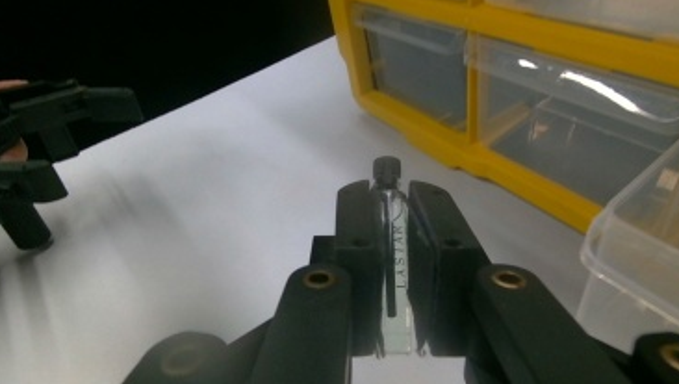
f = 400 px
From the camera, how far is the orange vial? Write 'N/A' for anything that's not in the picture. N/A
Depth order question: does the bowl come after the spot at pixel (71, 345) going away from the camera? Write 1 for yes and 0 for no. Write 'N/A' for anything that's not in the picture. N/A
Is there a vial in this image? Write 1 for yes and 0 for no. 1
Does the spot at pixel (490, 370) appear closer to the camera than the spot at pixel (370, 15) in this picture? Write 1 for yes and 0 for no. 1
